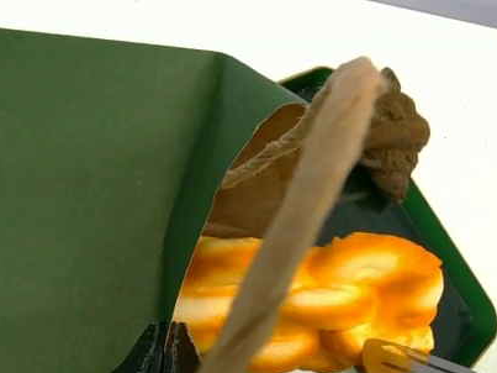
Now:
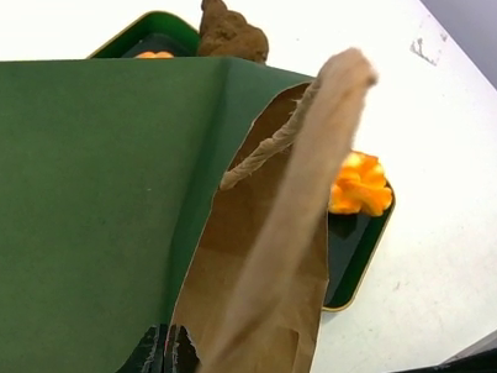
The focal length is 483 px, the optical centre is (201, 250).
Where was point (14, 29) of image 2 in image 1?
[193, 39]
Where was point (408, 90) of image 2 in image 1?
out of view
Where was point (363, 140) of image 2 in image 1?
[478, 259]
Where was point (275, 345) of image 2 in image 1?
out of view
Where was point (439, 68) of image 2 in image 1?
out of view
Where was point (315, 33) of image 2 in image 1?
[462, 137]
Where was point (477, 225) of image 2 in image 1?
out of view
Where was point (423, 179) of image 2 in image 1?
out of view
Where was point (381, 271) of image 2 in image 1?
out of view
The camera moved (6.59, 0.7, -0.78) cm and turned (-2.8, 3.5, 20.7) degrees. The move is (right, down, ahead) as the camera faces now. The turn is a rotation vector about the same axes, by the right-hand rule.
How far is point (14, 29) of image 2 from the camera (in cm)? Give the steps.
Match in image 1: (193, 39)
Lens distortion: small
Without the rotation = (193, 39) rotated by (2.8, -3.5, -20.7) degrees = (83, 31)
Shift in x = 83 - 14 = 69 px
Pixels from centre = 83 - 201 = -118 px
Depth = (focal length · move right - pixels from centre · move ahead) / shift = (483 · 6.59 - (-118) · (-0.78)) / 69 = (3182.97 - 92.04) / 69 = 3090.93 / 69 = 44.8 cm
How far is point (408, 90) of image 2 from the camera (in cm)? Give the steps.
Match in image 1: out of view, so can't triangulate
Depth by eye ≈ 61.2 cm
